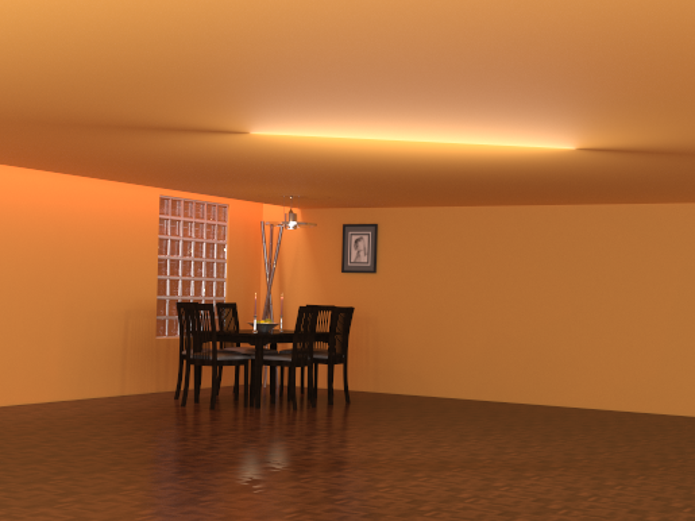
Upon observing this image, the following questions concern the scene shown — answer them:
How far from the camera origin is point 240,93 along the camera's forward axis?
16.4 ft

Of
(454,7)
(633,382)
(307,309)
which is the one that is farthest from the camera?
(633,382)

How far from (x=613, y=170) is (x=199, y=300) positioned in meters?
4.53

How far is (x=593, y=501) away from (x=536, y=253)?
17.0 feet

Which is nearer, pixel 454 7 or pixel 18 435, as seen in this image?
pixel 454 7

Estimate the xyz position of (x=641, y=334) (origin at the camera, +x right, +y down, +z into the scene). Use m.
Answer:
(2.41, 0.61, 9.99)

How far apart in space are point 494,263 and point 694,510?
5.47m

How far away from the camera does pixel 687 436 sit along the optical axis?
8.26m

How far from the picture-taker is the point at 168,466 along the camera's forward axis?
5.98m

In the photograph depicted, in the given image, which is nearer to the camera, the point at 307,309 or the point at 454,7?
the point at 454,7

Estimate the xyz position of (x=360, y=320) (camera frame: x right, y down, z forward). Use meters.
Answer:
(0.12, 0.56, 11.22)

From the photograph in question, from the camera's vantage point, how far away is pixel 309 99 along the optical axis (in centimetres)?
509

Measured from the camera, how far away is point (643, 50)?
4.00 metres

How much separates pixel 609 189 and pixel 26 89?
16.6 feet

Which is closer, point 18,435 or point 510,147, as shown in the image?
point 510,147

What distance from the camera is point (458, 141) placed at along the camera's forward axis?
6.34m

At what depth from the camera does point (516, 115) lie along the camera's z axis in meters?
5.43

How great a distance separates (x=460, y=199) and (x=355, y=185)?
4.32 ft

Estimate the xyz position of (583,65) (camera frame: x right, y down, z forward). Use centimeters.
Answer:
(82, -67, 426)

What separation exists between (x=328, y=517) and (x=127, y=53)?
1.97 meters

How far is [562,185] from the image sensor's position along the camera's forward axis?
863cm

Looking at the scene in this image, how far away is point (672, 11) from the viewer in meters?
3.46

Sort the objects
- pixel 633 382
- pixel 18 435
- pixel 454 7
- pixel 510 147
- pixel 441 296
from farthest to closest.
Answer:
pixel 441 296, pixel 633 382, pixel 18 435, pixel 510 147, pixel 454 7
